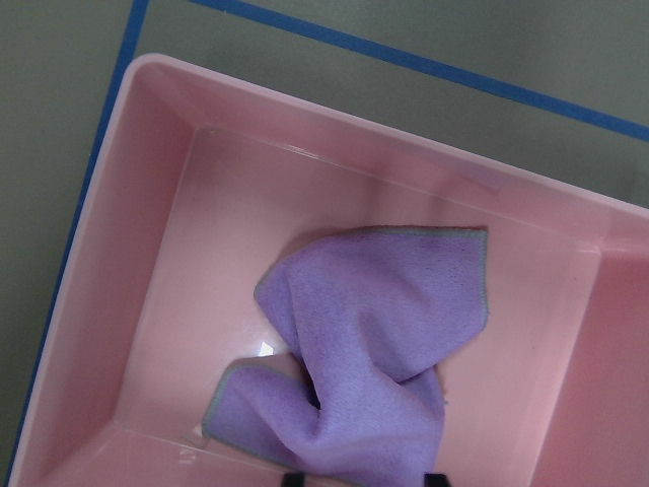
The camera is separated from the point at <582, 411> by 12.3 inches.
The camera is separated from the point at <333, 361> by 10.8 inches.
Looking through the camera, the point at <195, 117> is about 11.8 inches away.
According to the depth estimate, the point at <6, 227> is 12.6 inches from the camera.
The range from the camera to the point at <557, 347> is 13.2 inches.
